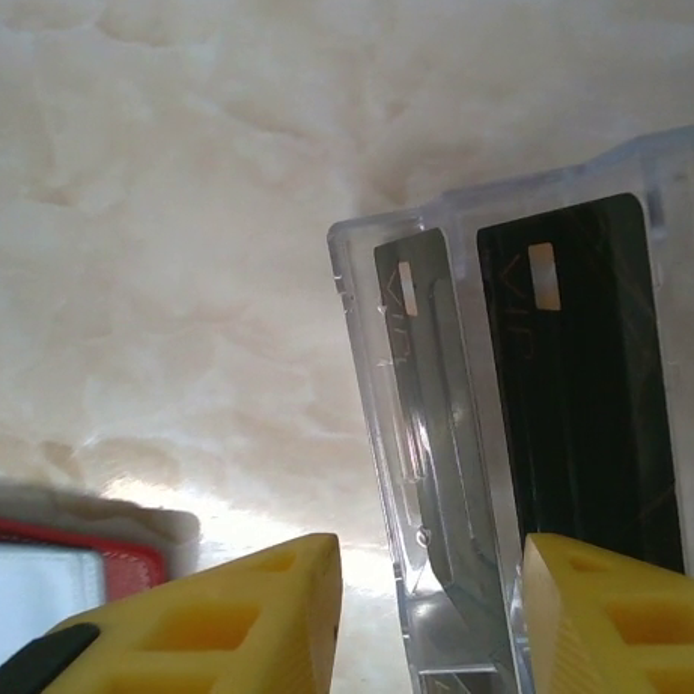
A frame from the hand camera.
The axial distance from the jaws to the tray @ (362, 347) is 7 cm.
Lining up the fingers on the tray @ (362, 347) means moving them 2 cm left and 0 cm up.
